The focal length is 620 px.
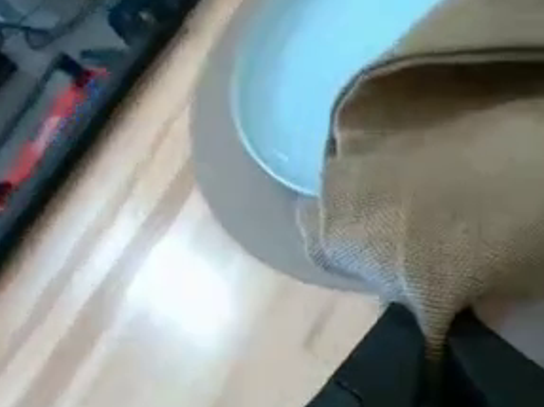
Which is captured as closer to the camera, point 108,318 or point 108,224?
point 108,318

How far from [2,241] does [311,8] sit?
0.971ft

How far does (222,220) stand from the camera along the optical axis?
41.4 cm

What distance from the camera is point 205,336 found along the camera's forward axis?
0.373 metres

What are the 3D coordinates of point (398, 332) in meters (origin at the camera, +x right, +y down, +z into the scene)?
(0.019, 0.019, 0.088)

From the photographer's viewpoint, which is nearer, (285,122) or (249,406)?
(249,406)

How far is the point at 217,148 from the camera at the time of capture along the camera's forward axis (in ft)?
1.488

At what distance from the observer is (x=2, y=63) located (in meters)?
2.517

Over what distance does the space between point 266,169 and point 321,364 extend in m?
0.128

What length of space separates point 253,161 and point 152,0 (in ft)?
0.700

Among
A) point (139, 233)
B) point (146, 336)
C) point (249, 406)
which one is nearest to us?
point (249, 406)

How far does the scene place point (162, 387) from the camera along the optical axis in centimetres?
37.1

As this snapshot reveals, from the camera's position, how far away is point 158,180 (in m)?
0.468

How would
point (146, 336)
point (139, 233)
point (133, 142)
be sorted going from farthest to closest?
point (133, 142) → point (139, 233) → point (146, 336)

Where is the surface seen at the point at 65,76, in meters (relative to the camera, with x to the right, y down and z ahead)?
(-0.433, -0.271, 1.402)

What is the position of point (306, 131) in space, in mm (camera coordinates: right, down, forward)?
(24, -47, 404)

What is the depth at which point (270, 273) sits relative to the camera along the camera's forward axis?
1.220 feet

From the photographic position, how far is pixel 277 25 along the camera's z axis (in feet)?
1.538

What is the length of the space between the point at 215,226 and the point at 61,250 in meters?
0.138

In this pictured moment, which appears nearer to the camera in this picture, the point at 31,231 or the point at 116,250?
the point at 116,250

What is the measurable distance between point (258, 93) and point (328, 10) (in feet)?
0.278

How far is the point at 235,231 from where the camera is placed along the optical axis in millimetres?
402
